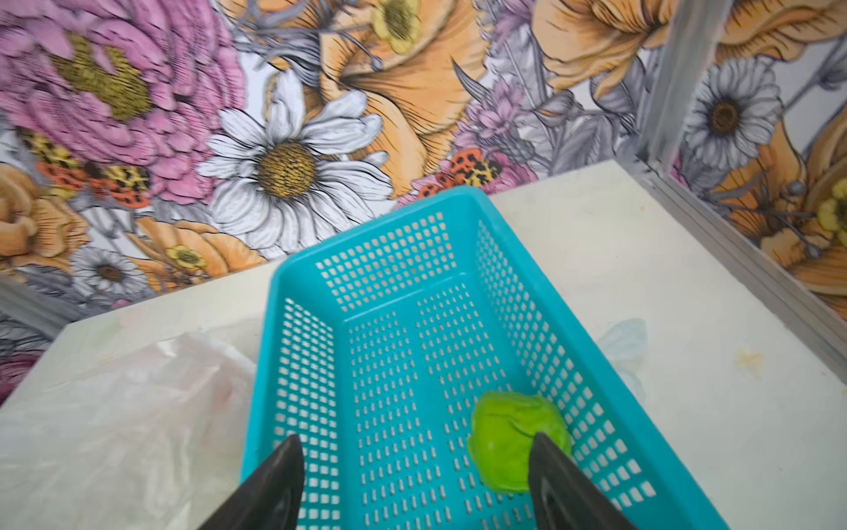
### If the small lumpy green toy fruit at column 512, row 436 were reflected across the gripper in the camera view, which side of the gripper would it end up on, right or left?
left

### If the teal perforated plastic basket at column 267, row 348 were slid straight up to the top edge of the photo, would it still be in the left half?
yes

